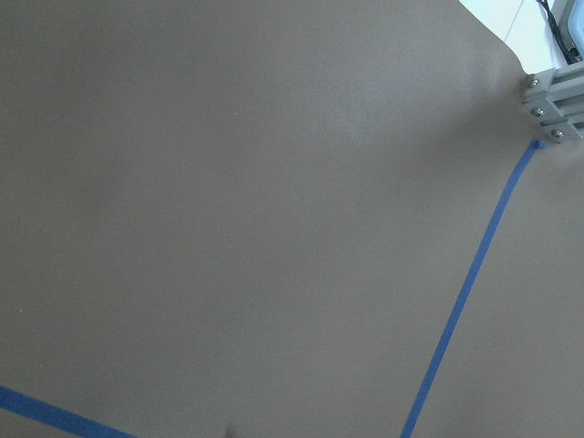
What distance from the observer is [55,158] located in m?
0.23

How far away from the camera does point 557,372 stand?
0.41 metres

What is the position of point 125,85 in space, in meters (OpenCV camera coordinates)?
(-0.097, -0.079, 0.247)

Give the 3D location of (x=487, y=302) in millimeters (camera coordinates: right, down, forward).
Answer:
(170, 71, 367)

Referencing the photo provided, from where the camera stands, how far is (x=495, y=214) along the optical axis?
0.37 meters

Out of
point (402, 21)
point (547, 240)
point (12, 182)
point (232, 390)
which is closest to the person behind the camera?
point (12, 182)

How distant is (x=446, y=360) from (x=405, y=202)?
0.447 ft

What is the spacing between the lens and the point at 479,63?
0.36 metres

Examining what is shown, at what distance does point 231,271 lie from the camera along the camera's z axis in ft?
0.90

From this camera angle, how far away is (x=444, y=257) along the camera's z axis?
0.35m

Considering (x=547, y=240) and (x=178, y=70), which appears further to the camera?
(x=547, y=240)

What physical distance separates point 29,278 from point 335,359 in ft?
0.66

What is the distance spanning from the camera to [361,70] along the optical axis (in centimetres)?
31.3

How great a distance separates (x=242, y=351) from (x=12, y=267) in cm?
14.1

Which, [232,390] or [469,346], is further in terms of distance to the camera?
[469,346]

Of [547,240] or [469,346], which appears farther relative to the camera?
[547,240]

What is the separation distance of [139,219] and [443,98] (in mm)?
254

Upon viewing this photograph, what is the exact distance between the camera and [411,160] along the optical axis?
333mm

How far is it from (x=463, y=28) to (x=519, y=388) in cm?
32.1

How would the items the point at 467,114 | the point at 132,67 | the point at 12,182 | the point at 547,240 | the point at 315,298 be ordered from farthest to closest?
the point at 547,240 > the point at 467,114 > the point at 315,298 > the point at 132,67 > the point at 12,182

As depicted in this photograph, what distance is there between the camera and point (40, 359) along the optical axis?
0.751 ft

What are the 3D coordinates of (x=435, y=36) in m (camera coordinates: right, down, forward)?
(0.116, -0.149, 0.342)

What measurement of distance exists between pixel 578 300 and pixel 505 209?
0.14 m
